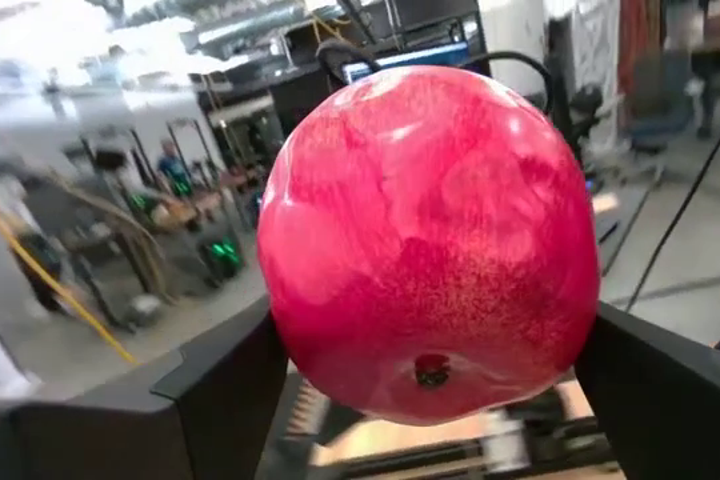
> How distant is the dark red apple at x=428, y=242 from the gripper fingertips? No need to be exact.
4 centimetres
